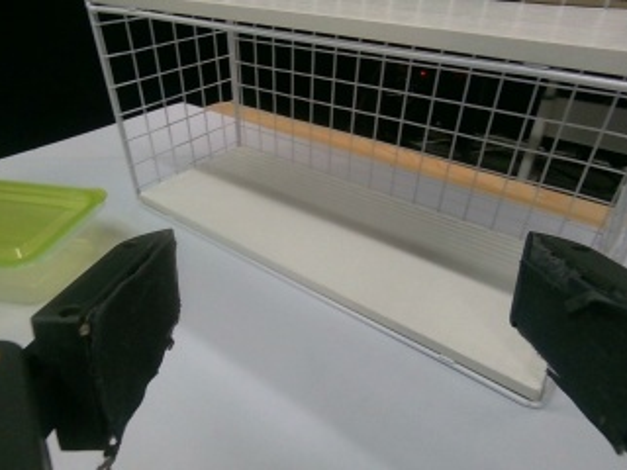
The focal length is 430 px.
In camera coordinates, the spot at x=508, y=24 has a depth of 9.0 inches.
In camera coordinates, the spot at x=406, y=292 has a depth of 12.8 inches.
In camera coordinates, the spot at x=484, y=196 has a depth of 18.0 inches.
In camera coordinates, the spot at x=294, y=382 has a depth of 10.7 inches.
In camera coordinates, the spot at x=506, y=445 has a depth of 9.5 inches.
In camera coordinates, the spot at x=194, y=400 has a depth of 10.2 inches.
The spot at x=422, y=429 is at a depth of 9.8 inches.
The estimated distance from the spot at x=294, y=382 to the spot at x=422, y=429 is 3.2 inches.
